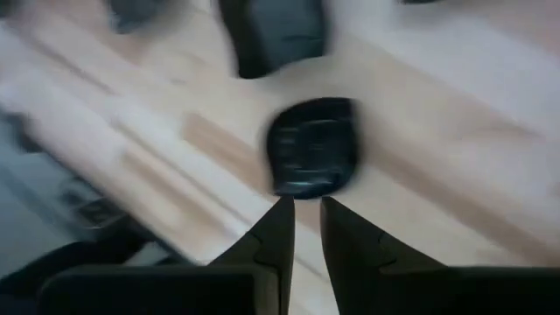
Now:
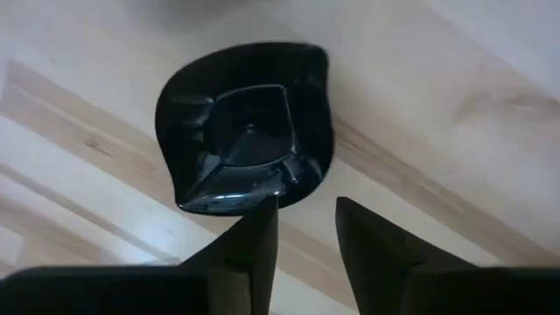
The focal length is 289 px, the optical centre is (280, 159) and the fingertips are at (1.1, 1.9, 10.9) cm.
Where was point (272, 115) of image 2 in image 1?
[328, 137]
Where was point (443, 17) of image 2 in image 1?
[438, 77]
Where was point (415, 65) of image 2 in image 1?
[422, 107]
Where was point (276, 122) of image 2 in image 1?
[328, 142]
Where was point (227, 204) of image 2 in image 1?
[299, 188]
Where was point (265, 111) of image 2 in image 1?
[324, 135]
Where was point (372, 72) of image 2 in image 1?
[395, 112]
